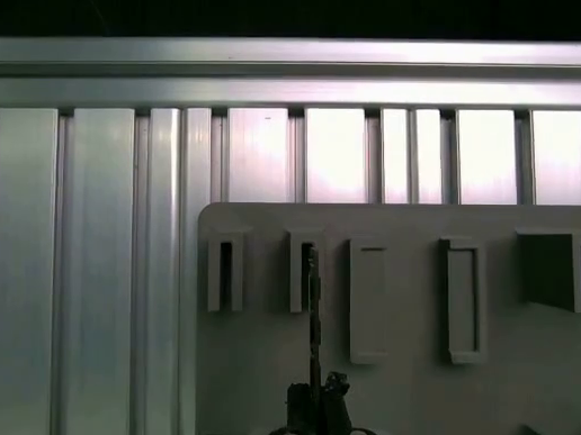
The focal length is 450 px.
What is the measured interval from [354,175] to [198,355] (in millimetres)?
119

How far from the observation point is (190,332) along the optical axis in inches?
8.79

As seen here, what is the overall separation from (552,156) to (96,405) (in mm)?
267

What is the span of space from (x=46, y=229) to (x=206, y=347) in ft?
0.329

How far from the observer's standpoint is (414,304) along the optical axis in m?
0.222

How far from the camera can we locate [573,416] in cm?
22.3

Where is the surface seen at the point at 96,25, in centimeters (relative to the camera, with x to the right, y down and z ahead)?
(-45.8, -45.4, 102.7)

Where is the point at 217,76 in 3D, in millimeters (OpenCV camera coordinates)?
(-38, -73, 228)

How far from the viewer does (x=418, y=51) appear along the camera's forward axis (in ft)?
0.763

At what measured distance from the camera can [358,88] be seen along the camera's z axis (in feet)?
0.758

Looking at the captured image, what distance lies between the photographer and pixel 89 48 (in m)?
0.225

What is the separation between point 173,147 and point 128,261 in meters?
0.062

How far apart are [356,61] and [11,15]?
3.686 ft

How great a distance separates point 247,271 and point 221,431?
0.080 m

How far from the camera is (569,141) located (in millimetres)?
235

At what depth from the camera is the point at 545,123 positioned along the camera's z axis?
235mm

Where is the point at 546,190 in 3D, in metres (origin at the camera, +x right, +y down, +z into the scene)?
(0.134, -0.014, 0.234)

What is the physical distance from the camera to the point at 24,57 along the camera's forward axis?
0.728ft
